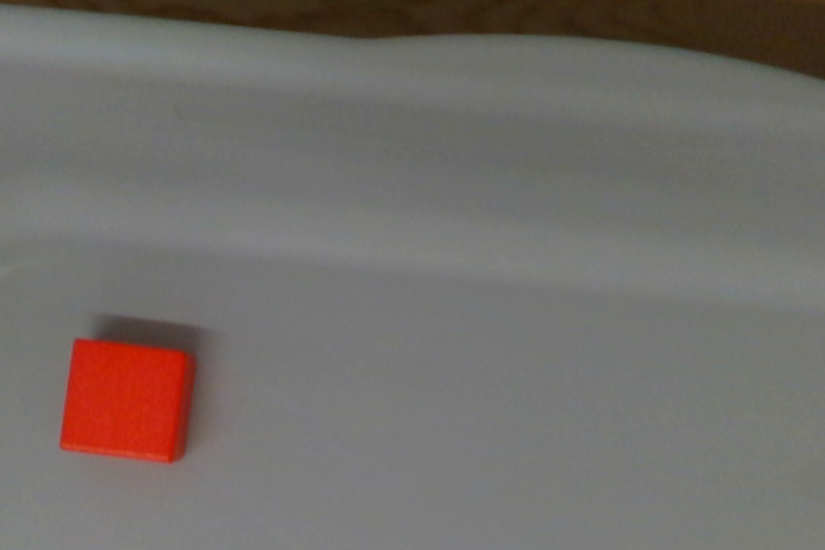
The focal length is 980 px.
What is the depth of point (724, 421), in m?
0.401
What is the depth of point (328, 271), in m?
0.404
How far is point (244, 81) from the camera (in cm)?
29.3
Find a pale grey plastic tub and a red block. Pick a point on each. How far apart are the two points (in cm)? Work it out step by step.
Pale grey plastic tub: pixel (514, 179), depth ≈ 36.0 cm
Red block: pixel (126, 400), depth ≈ 38.4 cm
Gap in the image plane ≈ 16.8 cm
Depth gap = 38.4 - 36.0 = 2.4 cm
Straight-line distance = √(gap in the image plane² + depth gap²) = √(16.8² + 2.4²) = 17.0 cm
